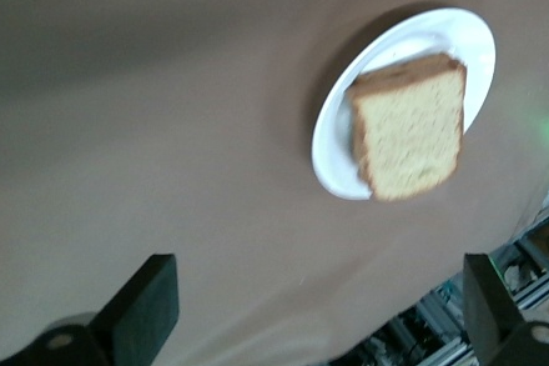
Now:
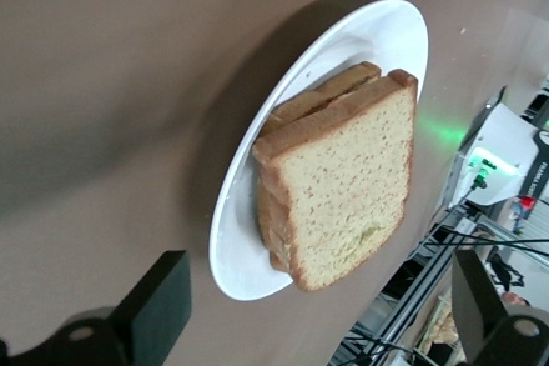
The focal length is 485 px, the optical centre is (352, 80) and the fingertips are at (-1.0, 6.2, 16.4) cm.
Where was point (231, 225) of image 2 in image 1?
[329, 138]
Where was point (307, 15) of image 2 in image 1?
[395, 14]
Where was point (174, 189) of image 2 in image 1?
[300, 108]
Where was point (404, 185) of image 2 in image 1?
[456, 142]
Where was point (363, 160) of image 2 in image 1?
[420, 115]
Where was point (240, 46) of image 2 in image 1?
[345, 28]
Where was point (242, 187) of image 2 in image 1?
[342, 120]
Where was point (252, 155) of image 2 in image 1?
[346, 97]
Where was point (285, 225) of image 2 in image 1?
[361, 144]
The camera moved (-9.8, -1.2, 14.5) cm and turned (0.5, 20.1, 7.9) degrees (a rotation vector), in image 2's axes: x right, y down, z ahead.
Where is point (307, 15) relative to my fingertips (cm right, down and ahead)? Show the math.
Match in image 1: (395, 14)
Lens distortion: small
Without the rotation = (395, 14) rotated by (-0.5, -20.1, -7.9) degrees = (213, 23)
Parallax in x = 213 - 307 = -94 px
Pixels from centre = 213 - 352 = -139 px
Depth = (focal length * move right - pixels from centre * move ahead) / parallax = (485 * (-9.8) - (-139) * 14.5) / (-94) = (-4753 - (-2015.5)) / (-94) = -2737.5 / (-94) = 29.1 cm
Right of the camera = (x - centre x) * depth / focal length = (307 - 352) * 29.1 / 485 = -2.7 cm
Down from the camera = (y - centre y) * depth / focal length = (15 - 80) * 29.1 / 485 = -3.9 cm
Offset = (right, down, depth) - fingertips = (-2.7, -3.9, 29.1) - (-1.0, 6.2, 16.4) = (-1.7, -10.1, 12.7) cm
If I closed now, would that point be between the fingertips? no
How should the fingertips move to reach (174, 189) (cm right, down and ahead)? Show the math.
Match in image 1: (300, 108)
Lens distortion: small
Without the rotation = (300, 108) rotated by (-0.5, -20.1, -7.9) degrees = (119, 136)
Parallax in x = 119 - 174 = -55 px
Pixels from centre = 119 - 352 = -233 px
Depth = (focal length * move right - pixels from centre * move ahead) / parallax = (485 * (-9.8) - (-233) * 14.5) / (-55) = (-4753 - (-3378.5)) / (-55) = -1374.5 / (-55) = 25.0 cm
Right of the camera = (x - centre x) * depth / focal length = (174 - 352) * 25.0 / 485 = -9.2 cm
Down from the camera = (y - centre y) * depth / focal length = (189 - 80) * 25.0 / 485 = 5.6 cm
Offset = (right, down, depth) - fingertips = (-9.2, 5.6, 25.0) - (-1.0, 6.2, 16.4) = (-8.2, -0.6, 8.6) cm
If I closed now, would that point be between the fingertips? no
